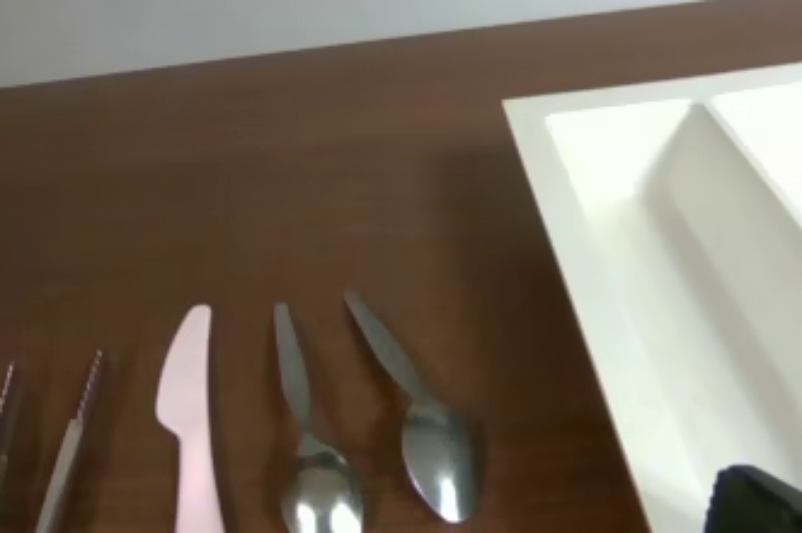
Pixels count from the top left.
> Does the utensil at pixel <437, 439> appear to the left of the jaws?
No.
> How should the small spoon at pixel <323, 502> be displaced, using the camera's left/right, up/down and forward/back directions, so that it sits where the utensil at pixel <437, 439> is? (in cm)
4.1 cm right, 1.8 cm up, 1.4 cm forward.
